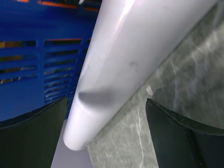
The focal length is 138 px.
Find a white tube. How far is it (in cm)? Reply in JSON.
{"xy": [119, 52], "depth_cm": 10.0}
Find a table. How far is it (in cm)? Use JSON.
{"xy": [182, 70], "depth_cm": 12.1}
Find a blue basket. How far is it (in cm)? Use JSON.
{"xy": [28, 31], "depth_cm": 10.2}
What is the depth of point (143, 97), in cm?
16.7
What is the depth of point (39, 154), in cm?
9.4
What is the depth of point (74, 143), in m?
0.268
